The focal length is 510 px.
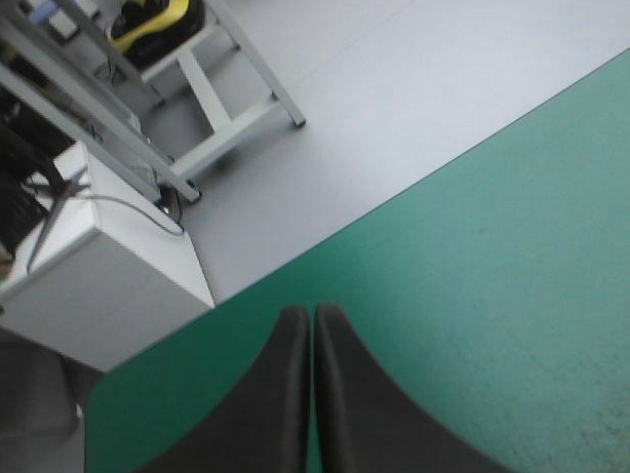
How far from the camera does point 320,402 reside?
0.100 m

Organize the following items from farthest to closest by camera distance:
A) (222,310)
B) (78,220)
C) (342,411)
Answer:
(78,220)
(222,310)
(342,411)

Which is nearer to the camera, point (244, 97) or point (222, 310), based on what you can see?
point (222, 310)

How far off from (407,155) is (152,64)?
5.780 feet

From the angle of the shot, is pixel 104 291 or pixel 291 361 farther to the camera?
pixel 104 291

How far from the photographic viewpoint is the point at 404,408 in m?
0.077

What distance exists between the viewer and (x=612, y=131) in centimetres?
54.3

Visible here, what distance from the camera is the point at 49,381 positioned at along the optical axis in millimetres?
1668

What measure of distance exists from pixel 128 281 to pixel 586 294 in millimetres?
1130

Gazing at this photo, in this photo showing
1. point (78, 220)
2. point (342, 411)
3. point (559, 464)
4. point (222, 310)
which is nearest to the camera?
point (342, 411)

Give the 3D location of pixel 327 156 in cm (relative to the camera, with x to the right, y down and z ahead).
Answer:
(4.5, -28.2, 177.0)

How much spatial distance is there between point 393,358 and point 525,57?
1.418m

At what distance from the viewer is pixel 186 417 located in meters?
0.578

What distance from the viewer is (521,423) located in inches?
16.91

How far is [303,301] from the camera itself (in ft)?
1.953

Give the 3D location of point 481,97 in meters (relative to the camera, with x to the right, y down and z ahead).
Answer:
(0.523, -0.436, 1.589)

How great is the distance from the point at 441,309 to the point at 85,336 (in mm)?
1163

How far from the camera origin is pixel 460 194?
58.6 centimetres

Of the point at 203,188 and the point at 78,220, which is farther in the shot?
the point at 203,188

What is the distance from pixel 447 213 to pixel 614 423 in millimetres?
254

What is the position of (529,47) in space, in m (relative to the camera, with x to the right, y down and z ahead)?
(0.688, -0.607, 1.621)

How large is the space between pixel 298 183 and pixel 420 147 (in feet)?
1.433

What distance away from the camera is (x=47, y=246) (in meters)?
1.217
